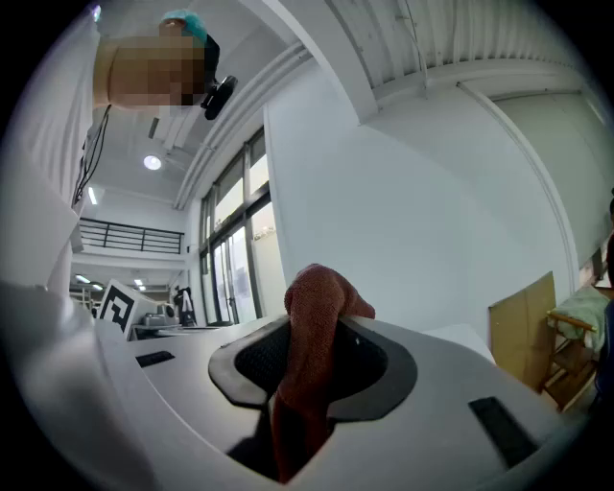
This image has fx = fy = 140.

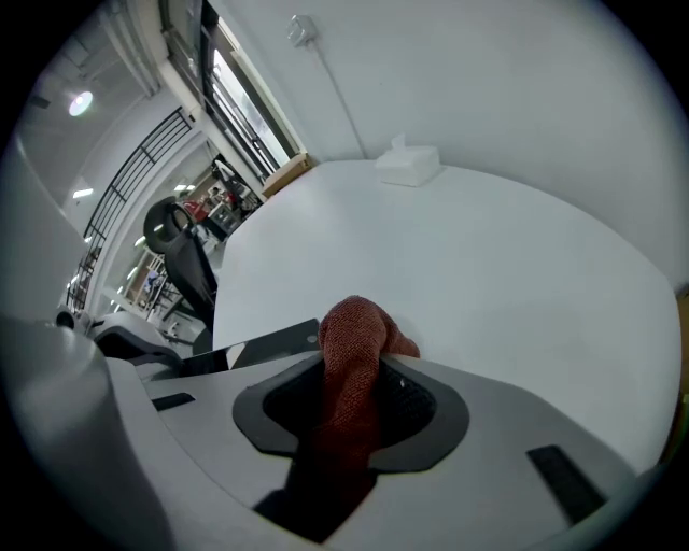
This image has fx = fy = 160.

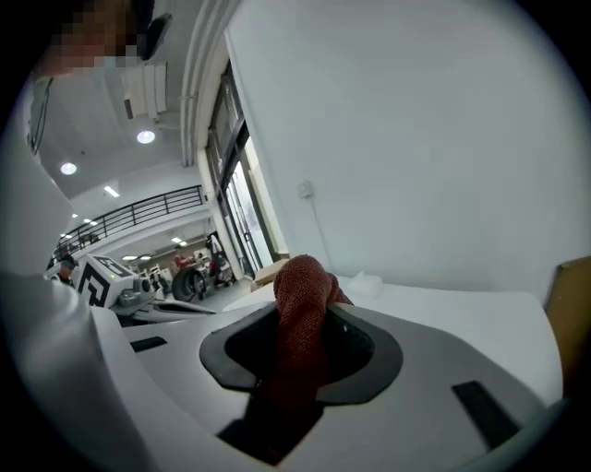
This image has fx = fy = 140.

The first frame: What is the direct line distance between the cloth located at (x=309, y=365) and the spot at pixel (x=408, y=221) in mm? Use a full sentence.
distance from the cloth located at (x=309, y=365) to the spot at pixel (x=408, y=221) is roughly 956 millimeters

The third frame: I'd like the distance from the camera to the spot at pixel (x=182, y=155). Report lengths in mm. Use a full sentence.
The distance between the lens and the spot at pixel (x=182, y=155) is 3434 millimeters.

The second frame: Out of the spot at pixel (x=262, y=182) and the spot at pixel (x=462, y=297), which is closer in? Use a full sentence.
Comparing the spot at pixel (x=262, y=182) and the spot at pixel (x=462, y=297), the smaller distance from the camera belongs to the spot at pixel (x=462, y=297).

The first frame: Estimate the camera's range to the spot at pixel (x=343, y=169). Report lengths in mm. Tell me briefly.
The depth of the spot at pixel (x=343, y=169) is 1076 millimeters.

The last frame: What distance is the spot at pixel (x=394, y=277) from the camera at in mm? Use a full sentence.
By my estimate, the spot at pixel (x=394, y=277) is 495 millimeters from the camera.

